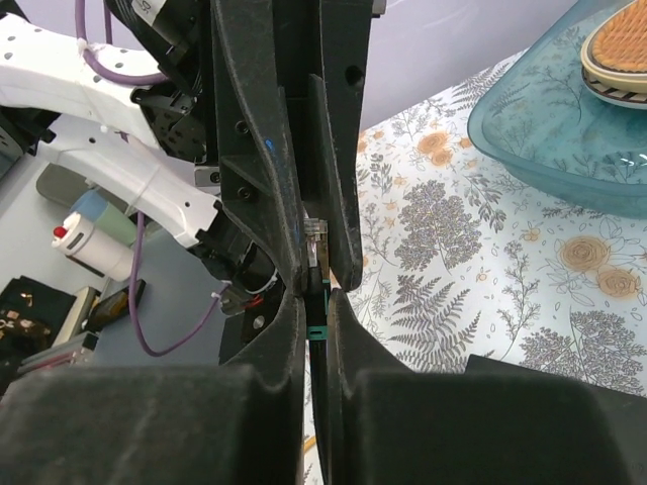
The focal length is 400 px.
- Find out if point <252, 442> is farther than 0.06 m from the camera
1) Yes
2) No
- 2)
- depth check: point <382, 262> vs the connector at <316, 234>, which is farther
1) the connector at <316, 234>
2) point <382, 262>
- 2)
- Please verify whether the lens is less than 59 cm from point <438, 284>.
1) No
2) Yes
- 2)
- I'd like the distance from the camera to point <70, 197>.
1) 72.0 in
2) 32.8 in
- 1)
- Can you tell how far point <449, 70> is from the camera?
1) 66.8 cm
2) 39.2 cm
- 1)
